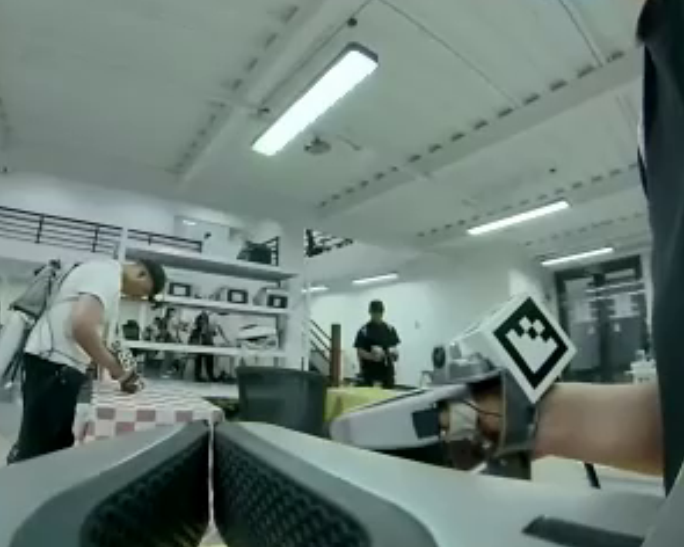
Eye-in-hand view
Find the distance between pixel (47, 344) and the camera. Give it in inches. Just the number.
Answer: 48.6
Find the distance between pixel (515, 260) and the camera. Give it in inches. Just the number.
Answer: 245.0
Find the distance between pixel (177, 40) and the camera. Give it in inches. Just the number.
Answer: 72.4
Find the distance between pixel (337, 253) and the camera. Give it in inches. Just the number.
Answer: 234.0
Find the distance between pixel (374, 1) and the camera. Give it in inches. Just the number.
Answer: 70.7
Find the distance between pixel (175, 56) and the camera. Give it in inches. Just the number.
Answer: 77.7
